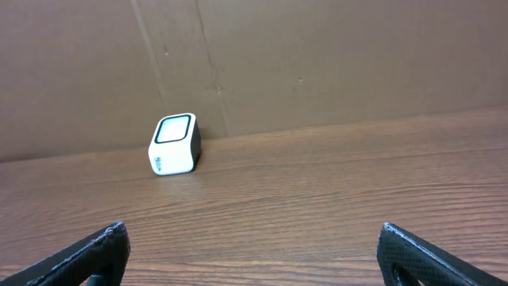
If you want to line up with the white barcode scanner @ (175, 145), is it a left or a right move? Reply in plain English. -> From the hand's current position, the white barcode scanner @ (175, 145) is to the left.
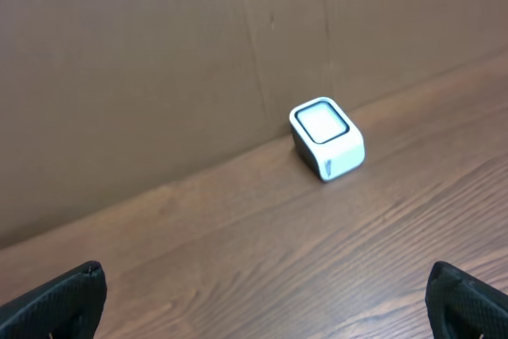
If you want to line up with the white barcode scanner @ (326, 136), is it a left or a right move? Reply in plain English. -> From the hand's current position, the white barcode scanner @ (326, 136) is to the right.
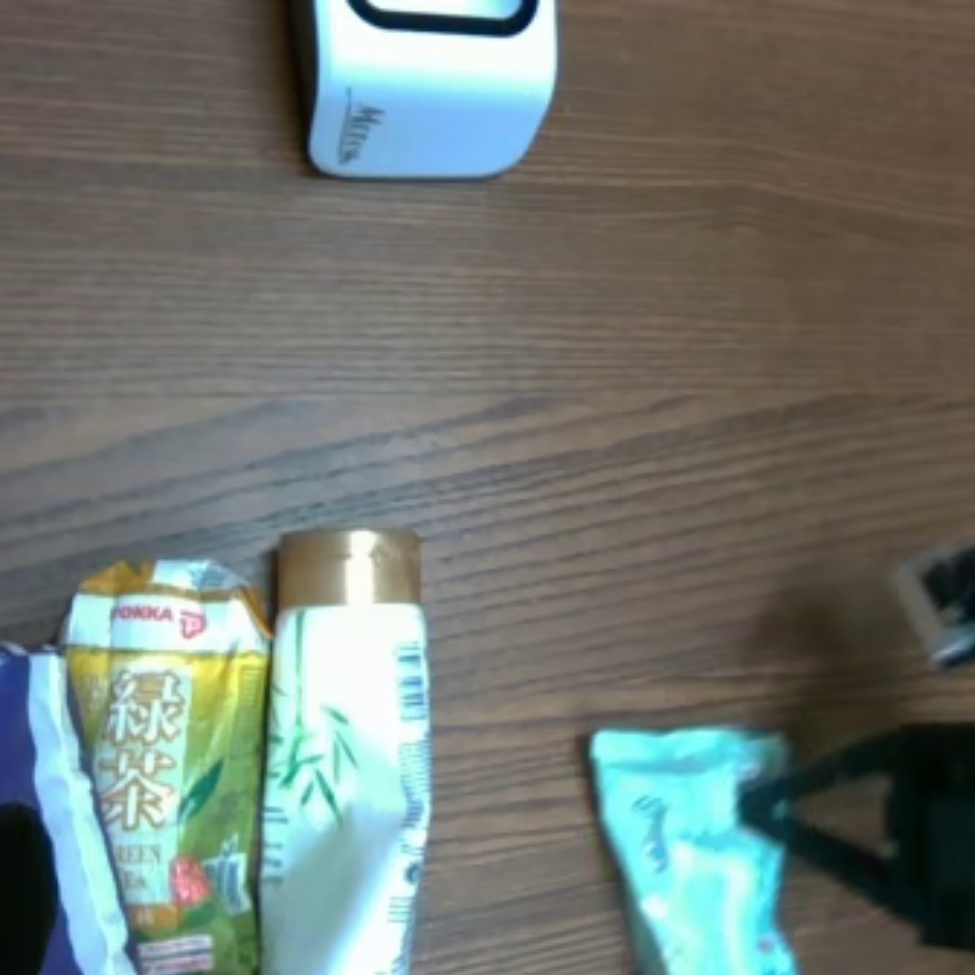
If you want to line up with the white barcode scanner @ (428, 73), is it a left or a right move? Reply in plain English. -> From the hand's current position, the white barcode scanner @ (428, 73) is to the left.
